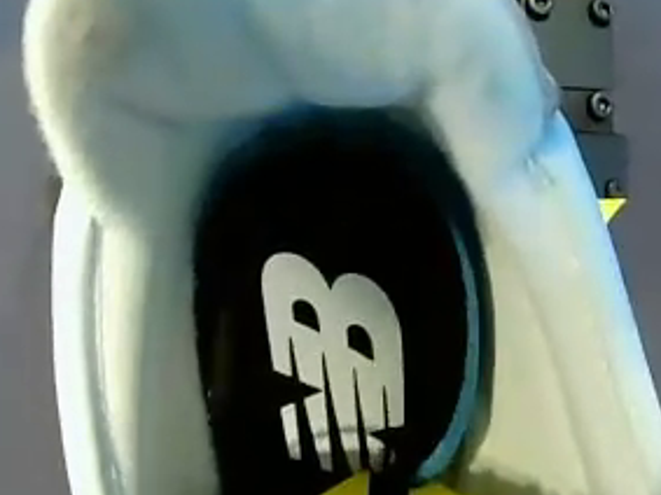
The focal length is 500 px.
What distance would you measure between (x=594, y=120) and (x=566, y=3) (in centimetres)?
2.5

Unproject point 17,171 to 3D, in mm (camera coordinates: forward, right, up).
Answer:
(173, -130, 33)

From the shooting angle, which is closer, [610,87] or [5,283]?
[610,87]

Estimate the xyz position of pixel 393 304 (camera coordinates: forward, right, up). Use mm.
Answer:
(95, 12, -11)

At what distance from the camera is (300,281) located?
0.097m

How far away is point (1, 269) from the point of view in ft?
0.540

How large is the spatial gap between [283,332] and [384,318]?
0.020 meters

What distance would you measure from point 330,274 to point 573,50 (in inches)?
2.59

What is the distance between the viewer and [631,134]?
14.3 cm

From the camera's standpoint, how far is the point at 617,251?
13.6 cm

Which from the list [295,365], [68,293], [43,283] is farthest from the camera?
[43,283]

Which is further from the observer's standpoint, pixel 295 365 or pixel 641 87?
pixel 641 87

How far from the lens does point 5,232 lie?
16.8 centimetres

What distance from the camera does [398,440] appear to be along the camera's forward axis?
3.84 inches

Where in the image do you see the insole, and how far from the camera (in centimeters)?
(337, 276), 9.6 centimeters

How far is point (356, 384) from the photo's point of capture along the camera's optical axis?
0.096m

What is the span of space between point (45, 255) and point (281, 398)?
0.392ft

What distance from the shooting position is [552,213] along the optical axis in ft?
0.205
